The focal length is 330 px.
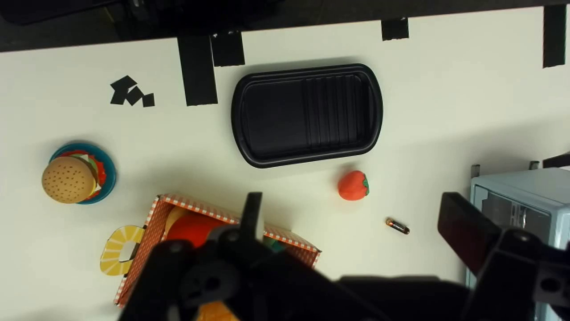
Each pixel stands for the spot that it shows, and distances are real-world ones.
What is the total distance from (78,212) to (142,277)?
0.55 m

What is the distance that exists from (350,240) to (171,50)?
46.4cm

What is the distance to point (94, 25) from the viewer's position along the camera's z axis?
1.11m

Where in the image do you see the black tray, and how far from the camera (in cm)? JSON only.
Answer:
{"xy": [275, 118], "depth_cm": 54.9}

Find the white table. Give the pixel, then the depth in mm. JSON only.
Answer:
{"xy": [445, 111], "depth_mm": 604}

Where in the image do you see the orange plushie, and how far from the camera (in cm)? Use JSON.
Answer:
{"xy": [352, 185], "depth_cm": 56.3}

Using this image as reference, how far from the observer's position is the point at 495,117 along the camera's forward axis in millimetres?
624

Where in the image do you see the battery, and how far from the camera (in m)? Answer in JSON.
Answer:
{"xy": [397, 226], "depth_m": 0.638}

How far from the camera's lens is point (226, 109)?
0.55 meters

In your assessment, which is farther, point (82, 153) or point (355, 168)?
point (355, 168)

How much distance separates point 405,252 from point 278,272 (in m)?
0.64

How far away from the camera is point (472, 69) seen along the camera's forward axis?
1.947 ft

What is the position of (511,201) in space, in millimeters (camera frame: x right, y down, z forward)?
(374, 65, 541)

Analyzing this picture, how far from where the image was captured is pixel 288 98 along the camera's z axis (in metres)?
0.54

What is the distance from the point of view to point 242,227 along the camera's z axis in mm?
125

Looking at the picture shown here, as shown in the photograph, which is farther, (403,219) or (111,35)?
(111,35)

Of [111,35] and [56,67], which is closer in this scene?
[56,67]

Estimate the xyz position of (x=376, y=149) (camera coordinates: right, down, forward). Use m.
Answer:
(0.167, -0.023, 0.598)

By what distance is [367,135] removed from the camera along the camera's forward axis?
0.57 metres

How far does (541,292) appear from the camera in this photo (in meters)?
0.11

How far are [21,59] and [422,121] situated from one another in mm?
657
